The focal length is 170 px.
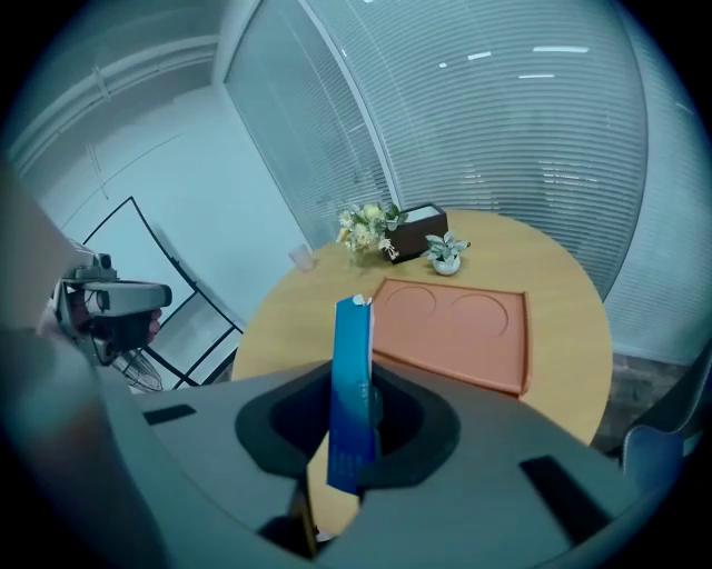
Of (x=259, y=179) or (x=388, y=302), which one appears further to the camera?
(x=259, y=179)

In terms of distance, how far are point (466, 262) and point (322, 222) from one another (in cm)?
120.1

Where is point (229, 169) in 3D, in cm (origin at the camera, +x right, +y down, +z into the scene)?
(-110.9, -98.7, 111.5)

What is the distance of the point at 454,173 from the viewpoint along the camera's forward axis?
556 mm

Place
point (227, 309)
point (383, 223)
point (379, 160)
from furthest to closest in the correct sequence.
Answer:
point (227, 309) > point (379, 160) > point (383, 223)

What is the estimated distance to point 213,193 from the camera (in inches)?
43.66

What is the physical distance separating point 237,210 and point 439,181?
62.11 inches

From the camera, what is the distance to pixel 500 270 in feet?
1.014

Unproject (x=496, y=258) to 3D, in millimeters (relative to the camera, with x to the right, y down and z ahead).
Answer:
(348, -55, 340)

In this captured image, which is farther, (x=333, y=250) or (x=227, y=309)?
(x=227, y=309)

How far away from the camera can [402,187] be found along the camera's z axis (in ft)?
2.436

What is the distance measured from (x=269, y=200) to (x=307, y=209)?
1.350 ft

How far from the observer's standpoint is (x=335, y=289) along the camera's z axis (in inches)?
19.56

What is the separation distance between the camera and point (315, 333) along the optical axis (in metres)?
0.385

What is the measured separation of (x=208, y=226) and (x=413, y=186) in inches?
64.38

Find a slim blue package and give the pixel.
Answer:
[353,390]

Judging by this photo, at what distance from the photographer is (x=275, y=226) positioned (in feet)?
4.850

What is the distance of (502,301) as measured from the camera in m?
0.192
